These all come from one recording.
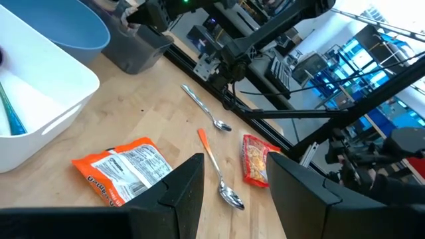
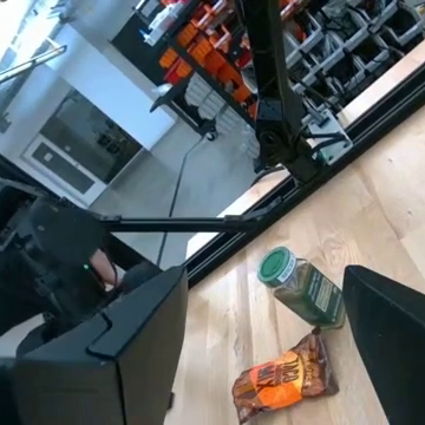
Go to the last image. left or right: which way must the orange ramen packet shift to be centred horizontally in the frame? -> Left
